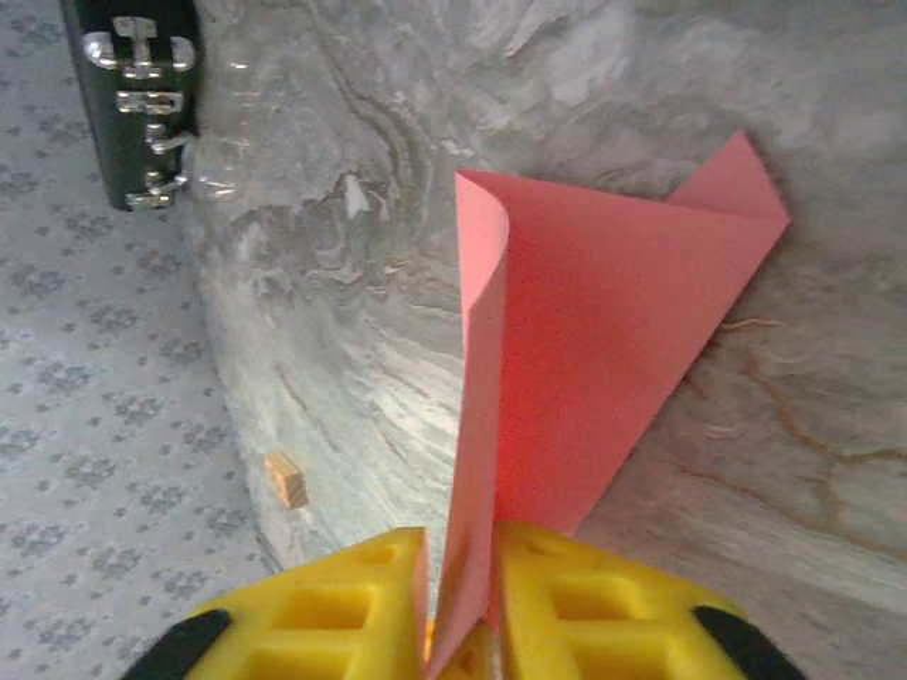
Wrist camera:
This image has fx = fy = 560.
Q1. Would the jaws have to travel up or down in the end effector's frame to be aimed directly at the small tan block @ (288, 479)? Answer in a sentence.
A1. In the gripper frame, pointing straight at the small tan block @ (288, 479) requires the gripper to move down.

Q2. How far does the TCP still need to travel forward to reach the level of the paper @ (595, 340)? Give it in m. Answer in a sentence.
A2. The forward offset of the paper @ (595, 340) from the gripper's fingertips along the approach axis is 0.027 m.

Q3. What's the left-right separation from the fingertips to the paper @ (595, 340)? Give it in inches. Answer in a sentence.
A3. I need to move sideways to line up with the paper @ (595, 340), and the move is 1.0 in right.

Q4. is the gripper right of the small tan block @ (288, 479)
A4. Yes

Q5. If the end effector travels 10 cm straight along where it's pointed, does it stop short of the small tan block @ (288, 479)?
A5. Yes

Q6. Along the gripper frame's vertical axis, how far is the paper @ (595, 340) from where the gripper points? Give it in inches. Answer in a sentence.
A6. The up/down move of the end effector in its own frame that lines it up with the paper @ (595, 340) is 1.0 in up.

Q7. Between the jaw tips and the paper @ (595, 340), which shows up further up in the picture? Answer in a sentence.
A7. The paper @ (595, 340) is further up in the picture.

